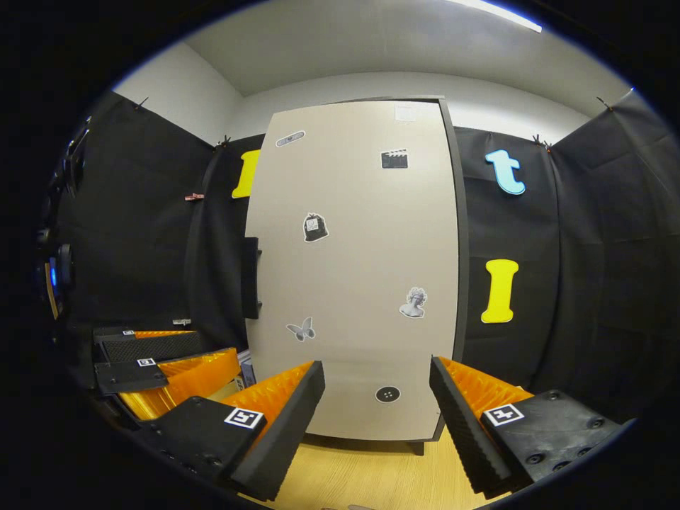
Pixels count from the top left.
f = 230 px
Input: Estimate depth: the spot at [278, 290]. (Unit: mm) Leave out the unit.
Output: 396
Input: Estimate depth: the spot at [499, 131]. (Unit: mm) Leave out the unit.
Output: 848
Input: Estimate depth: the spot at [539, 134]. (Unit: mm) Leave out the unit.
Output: 774
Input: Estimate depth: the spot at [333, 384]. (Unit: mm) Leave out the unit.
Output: 360
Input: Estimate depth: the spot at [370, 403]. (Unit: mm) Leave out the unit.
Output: 340
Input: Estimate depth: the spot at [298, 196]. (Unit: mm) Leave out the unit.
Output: 401
